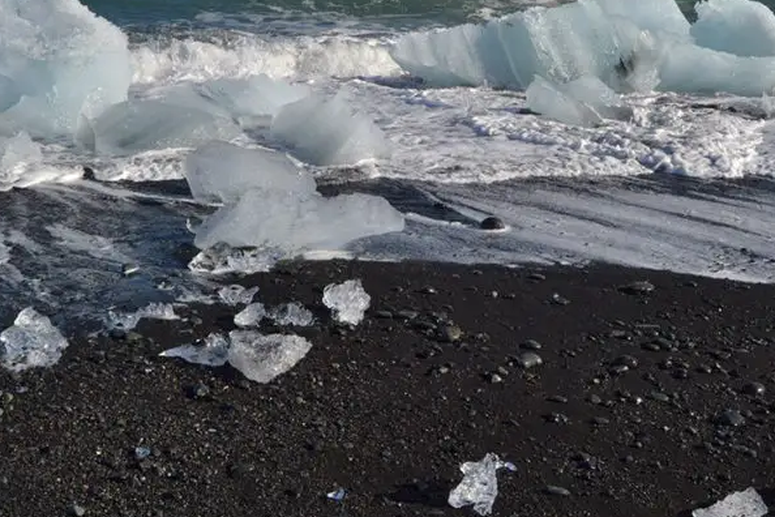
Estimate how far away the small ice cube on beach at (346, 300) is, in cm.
335.2
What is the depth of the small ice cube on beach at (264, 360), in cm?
290.4
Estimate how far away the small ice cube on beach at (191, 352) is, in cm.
296.7
